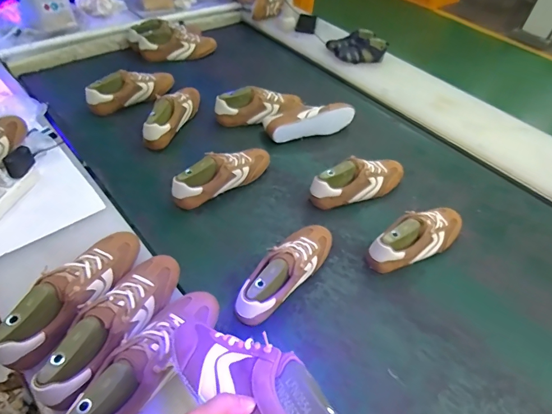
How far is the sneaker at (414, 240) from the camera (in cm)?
79.2
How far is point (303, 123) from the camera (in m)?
1.000
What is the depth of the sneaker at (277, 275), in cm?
70.2
